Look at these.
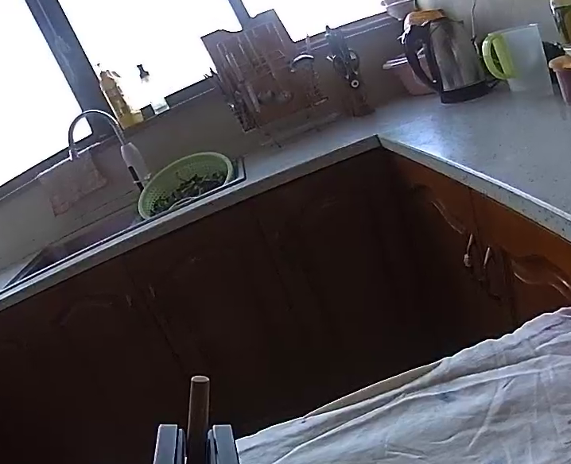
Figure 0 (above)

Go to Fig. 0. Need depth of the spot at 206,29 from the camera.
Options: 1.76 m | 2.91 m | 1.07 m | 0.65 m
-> 1.76 m
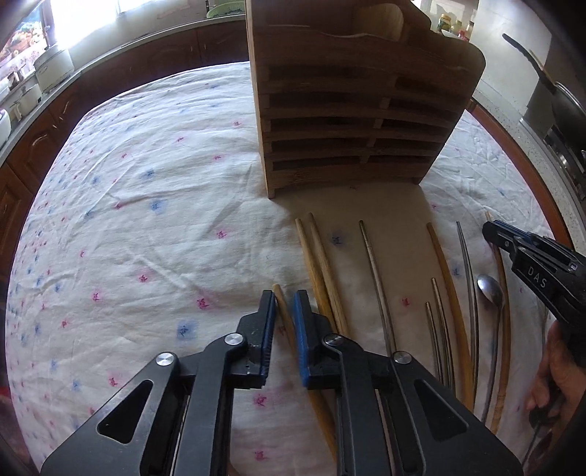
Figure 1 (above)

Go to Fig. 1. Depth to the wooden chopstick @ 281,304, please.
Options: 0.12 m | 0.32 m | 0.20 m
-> 0.12 m
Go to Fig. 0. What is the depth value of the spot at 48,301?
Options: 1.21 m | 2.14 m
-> 1.21 m
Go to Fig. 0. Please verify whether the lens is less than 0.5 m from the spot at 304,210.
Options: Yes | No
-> No
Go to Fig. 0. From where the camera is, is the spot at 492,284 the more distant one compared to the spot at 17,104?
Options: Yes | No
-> No
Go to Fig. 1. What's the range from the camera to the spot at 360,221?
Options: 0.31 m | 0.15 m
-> 0.15 m
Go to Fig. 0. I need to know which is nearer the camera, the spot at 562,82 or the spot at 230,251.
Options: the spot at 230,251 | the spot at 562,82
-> the spot at 562,82
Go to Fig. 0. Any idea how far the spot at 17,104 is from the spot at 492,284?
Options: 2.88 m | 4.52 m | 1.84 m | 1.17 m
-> 1.84 m
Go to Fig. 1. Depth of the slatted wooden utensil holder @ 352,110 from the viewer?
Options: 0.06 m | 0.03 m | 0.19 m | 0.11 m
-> 0.11 m
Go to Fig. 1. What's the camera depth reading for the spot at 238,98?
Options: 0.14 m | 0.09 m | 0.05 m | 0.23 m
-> 0.23 m
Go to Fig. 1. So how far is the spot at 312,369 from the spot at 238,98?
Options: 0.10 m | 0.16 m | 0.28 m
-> 0.28 m
